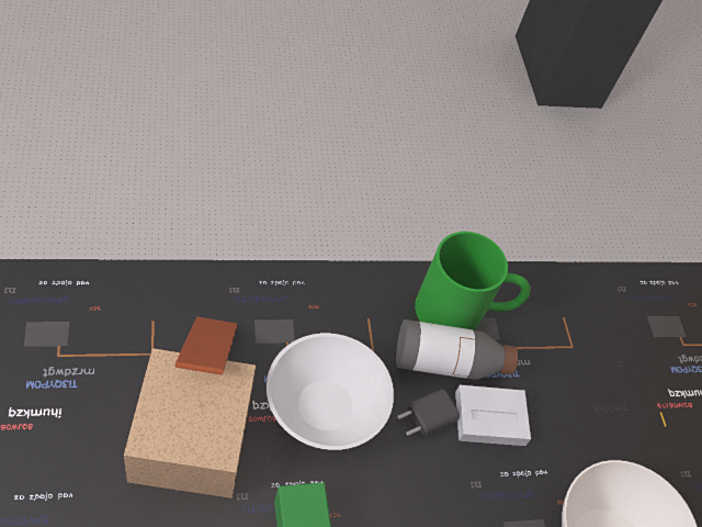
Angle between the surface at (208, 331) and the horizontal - 41°
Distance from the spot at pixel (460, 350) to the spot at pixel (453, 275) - 5 inches
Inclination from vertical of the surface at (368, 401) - 45°
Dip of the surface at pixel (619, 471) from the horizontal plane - 71°
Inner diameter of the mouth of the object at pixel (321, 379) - 5 inches
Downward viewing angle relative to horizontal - 54°
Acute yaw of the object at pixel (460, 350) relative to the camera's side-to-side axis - 4°
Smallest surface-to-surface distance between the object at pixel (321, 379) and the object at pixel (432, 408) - 1 inch
